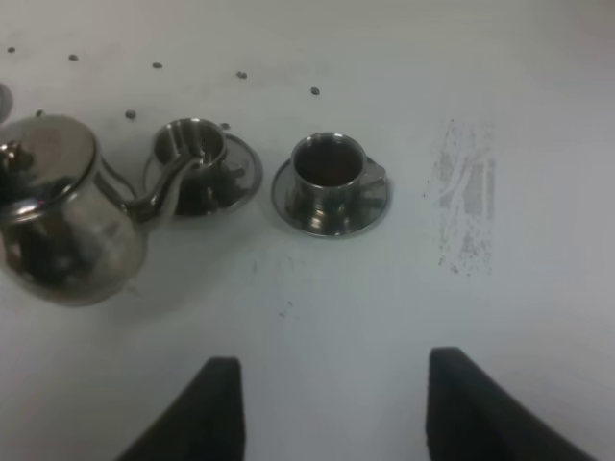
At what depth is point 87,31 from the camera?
23.71 inches

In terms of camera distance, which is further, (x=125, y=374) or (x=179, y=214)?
(x=179, y=214)

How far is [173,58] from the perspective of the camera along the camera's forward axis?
1.891ft

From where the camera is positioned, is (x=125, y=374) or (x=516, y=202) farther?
(x=516, y=202)

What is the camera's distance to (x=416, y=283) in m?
0.417

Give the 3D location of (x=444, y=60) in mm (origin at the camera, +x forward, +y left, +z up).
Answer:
(576, -137, 171)

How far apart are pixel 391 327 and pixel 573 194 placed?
19.8 centimetres

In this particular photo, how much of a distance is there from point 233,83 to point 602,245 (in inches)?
13.76

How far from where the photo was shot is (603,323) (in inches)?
15.70

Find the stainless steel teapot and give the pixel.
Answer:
(58, 206)

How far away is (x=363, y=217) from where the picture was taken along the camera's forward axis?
443 mm

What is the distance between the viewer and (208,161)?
465 mm

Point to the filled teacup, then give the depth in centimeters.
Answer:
[329,172], 44.9 centimeters

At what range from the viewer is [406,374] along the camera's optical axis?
375mm

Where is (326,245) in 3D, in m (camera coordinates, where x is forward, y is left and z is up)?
(0.437, -0.016, -0.008)

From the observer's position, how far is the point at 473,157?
0.495 meters

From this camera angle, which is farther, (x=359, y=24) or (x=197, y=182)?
(x=359, y=24)

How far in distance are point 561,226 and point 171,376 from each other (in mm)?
309

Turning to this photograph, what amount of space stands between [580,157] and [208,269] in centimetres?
32.6
